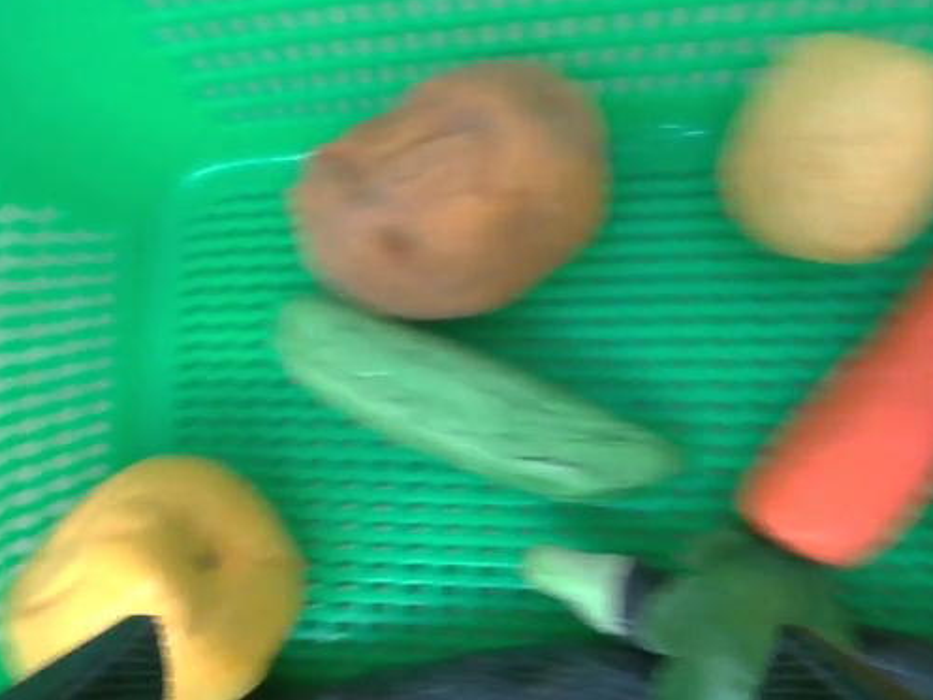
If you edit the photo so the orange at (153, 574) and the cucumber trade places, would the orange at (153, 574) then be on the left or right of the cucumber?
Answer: Right.
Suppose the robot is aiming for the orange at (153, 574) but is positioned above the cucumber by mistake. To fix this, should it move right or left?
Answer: Left.
